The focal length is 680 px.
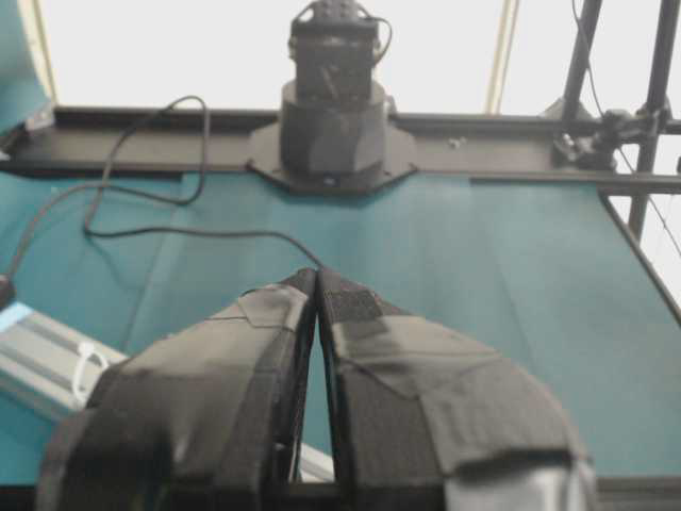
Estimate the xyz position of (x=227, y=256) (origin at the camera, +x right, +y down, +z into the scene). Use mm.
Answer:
(-100, 6, 671)

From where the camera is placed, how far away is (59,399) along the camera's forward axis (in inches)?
18.67

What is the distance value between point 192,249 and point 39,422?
0.24 m

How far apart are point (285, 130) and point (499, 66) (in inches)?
31.51

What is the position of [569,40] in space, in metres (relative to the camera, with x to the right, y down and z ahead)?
(0.505, -0.437, 1.410)

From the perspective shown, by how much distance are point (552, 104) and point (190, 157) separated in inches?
20.23

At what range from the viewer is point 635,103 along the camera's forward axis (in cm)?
93.0

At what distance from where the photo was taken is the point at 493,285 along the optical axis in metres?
0.65

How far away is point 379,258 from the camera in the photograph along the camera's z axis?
0.67 metres

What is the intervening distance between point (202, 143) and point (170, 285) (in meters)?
0.29

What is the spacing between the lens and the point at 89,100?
4.915 ft

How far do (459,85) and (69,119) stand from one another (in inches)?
32.68

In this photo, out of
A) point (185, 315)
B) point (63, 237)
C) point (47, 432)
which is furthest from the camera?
point (63, 237)

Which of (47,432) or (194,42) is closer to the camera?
(47,432)

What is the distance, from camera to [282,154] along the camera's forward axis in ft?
2.68

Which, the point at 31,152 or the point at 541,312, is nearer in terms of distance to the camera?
the point at 541,312

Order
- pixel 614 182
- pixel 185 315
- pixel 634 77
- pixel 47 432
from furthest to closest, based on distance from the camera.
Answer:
pixel 634 77
pixel 614 182
pixel 185 315
pixel 47 432

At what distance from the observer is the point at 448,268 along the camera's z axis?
2.176 ft

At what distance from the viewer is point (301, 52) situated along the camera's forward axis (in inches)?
29.49

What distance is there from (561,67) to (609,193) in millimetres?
713

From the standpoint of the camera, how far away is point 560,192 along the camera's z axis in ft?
2.66

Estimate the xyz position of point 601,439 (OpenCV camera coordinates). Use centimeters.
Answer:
(20.3, 14.0, 50.1)

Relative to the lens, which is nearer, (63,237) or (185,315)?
(185,315)
